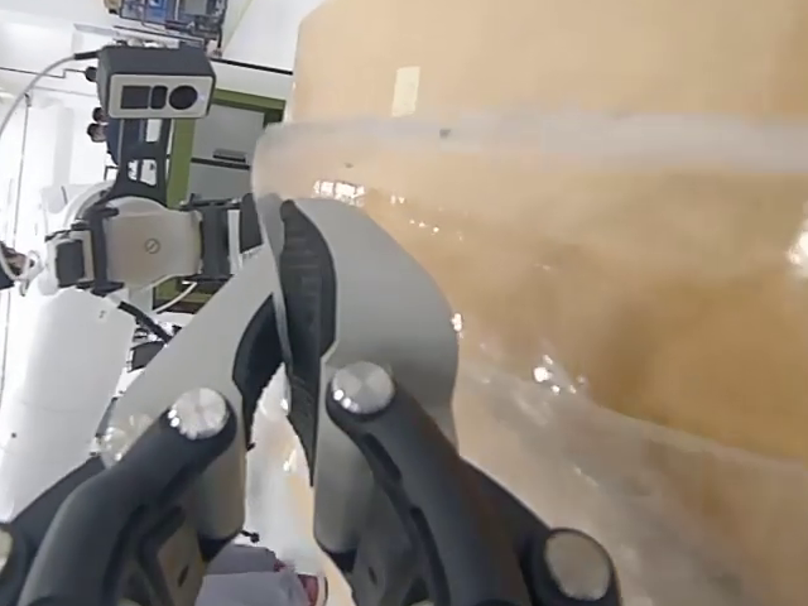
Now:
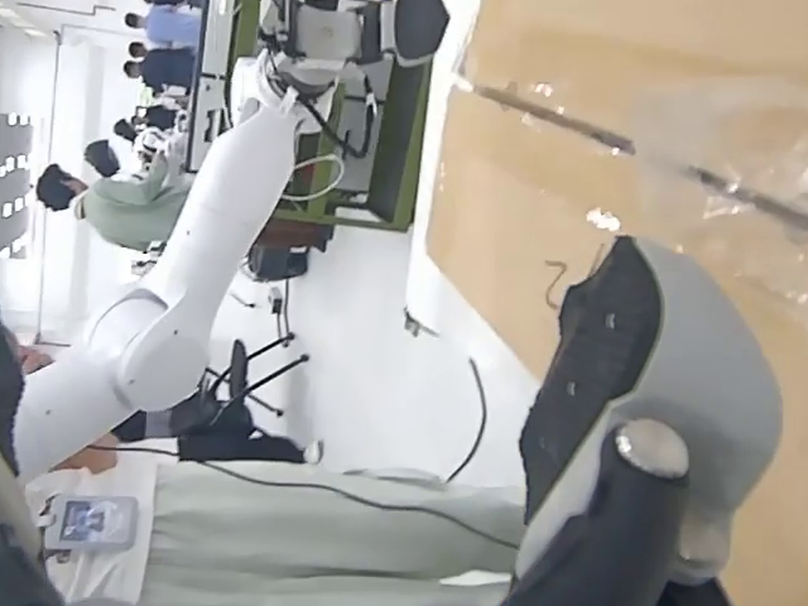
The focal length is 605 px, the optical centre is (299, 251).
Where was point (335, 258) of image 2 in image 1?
hidden
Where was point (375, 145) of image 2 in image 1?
hidden
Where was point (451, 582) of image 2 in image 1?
out of view
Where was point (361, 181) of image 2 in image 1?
hidden
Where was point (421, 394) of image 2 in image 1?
hidden
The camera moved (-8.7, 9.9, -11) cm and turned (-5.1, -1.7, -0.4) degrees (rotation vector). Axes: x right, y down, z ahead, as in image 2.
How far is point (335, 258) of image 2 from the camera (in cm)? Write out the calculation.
Same point in image 1: hidden, so can't triangulate
Depth ~ 329.4 cm
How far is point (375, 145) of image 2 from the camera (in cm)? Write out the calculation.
Same point in image 1: hidden, so can't triangulate
Depth ~ 227.9 cm
